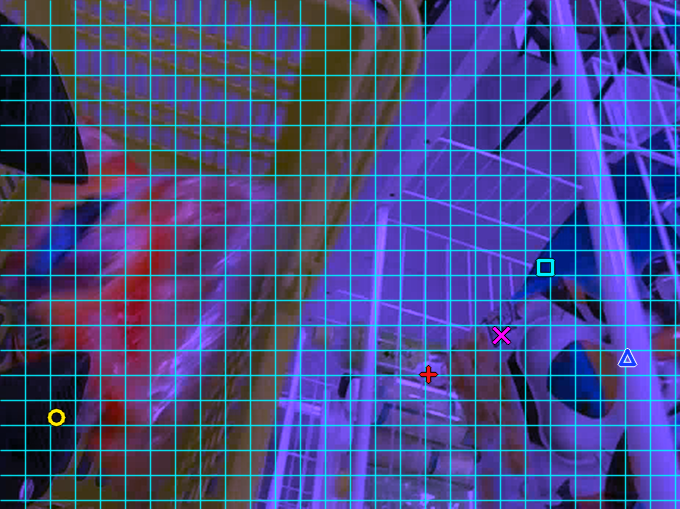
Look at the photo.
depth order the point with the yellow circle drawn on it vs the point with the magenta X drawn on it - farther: the point with the magenta X drawn on it
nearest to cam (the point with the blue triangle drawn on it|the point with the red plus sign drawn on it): the point with the blue triangle drawn on it
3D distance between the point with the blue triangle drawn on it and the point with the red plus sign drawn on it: 55.7 cm
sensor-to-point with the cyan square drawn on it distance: 47.5 cm
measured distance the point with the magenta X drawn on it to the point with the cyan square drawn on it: 6.5 cm
